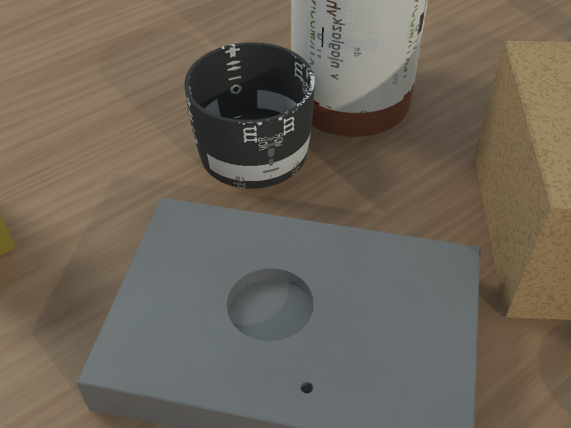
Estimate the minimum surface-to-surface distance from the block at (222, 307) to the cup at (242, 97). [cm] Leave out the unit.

2.8

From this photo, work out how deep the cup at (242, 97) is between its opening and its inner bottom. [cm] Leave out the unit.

3.9

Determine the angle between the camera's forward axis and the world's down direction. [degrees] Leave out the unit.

42

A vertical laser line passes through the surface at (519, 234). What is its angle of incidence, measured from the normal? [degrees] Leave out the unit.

90

